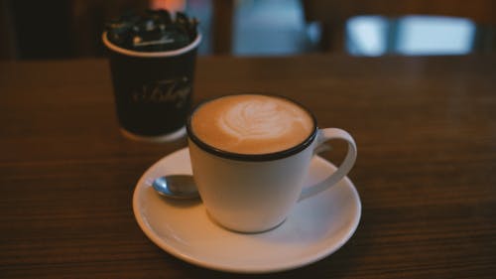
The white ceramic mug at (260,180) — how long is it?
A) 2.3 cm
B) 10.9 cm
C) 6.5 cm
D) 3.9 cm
B
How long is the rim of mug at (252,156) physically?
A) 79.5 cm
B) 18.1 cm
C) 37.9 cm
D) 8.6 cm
D
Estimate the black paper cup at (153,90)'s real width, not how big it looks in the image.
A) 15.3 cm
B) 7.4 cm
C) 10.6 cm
B
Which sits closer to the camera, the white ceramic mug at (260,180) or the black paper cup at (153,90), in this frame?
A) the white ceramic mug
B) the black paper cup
A
